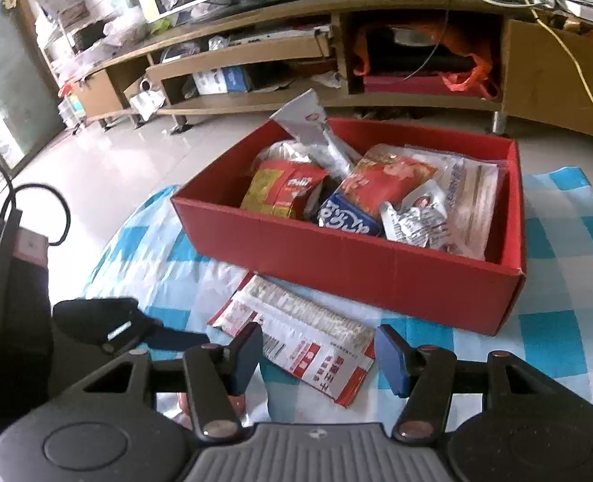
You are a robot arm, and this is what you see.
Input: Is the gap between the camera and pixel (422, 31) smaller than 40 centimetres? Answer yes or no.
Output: no
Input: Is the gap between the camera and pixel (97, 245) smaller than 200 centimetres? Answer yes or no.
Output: yes
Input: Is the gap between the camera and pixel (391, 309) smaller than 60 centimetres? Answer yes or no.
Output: yes
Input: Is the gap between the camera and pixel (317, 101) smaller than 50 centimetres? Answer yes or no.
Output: yes
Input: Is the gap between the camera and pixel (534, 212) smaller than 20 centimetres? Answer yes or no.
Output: no
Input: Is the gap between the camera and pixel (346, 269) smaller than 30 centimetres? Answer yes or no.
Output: yes
